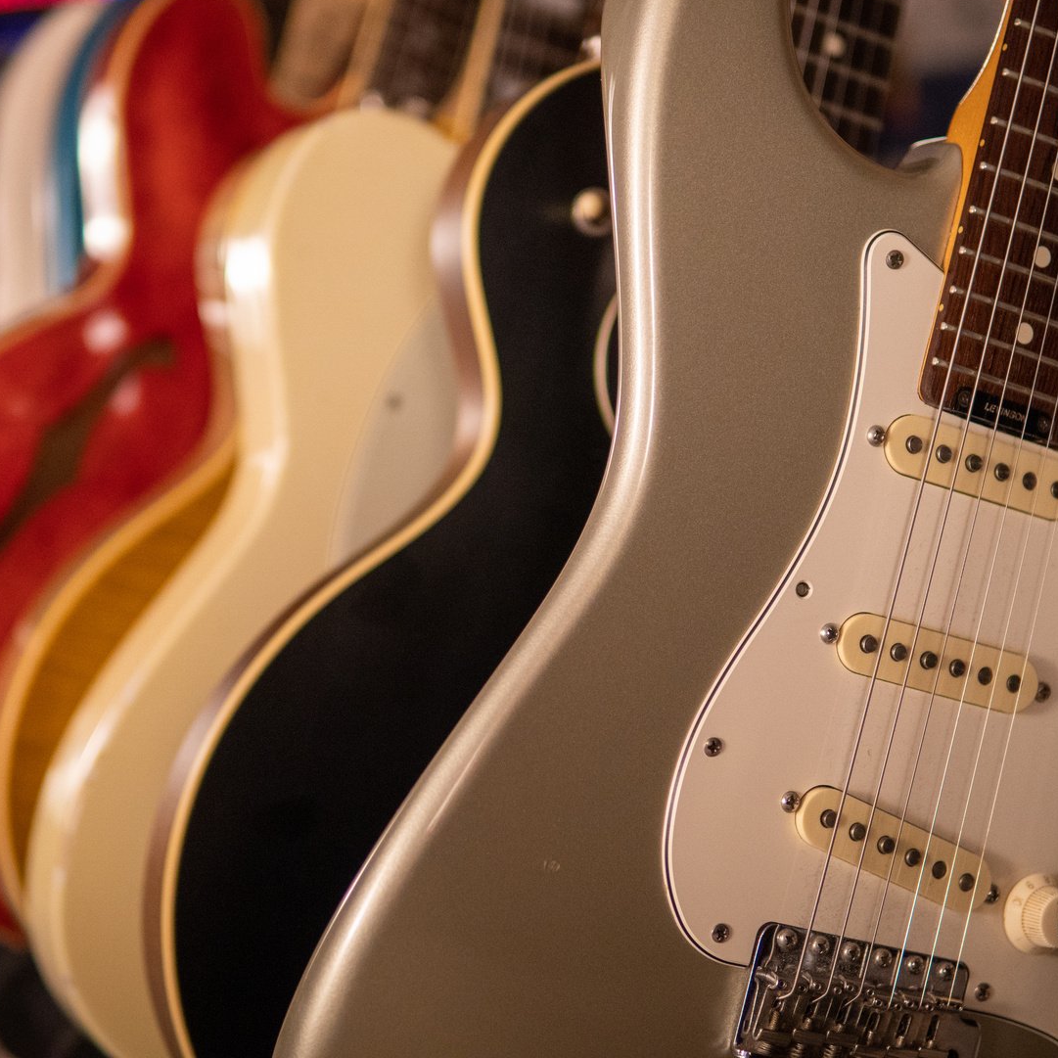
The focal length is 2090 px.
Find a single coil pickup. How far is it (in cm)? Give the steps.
Position in the image: (938, 664)
Endpoints: (839, 636), (1039, 690)
Apparent size = √((1039 − 839)² + (690 − 636)²) = 207 px
Actual size ≈ 6.4 cm
Distance from the camera = focal length × actual size / apparent size = 2090 × 6.4 / 207 = 64.6 cm
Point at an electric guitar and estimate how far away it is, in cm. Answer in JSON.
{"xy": [22, 462], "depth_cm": 95.5}
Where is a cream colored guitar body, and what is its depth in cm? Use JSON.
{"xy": [26, 167], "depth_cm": 110.4}
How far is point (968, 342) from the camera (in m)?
0.645
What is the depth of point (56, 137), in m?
1.095
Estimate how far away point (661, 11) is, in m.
0.615
